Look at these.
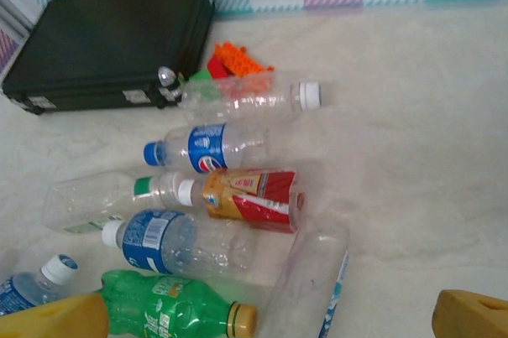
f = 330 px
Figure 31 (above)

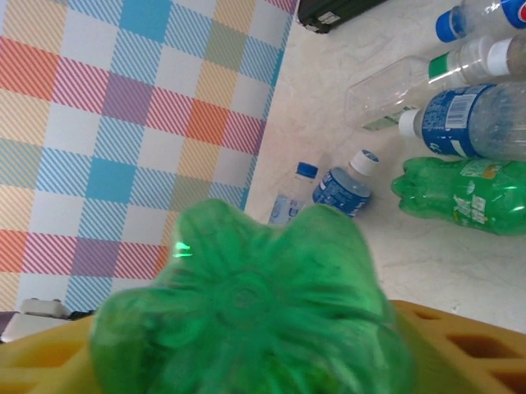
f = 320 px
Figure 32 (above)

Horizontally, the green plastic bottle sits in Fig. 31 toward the left.
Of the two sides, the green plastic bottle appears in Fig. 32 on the right.
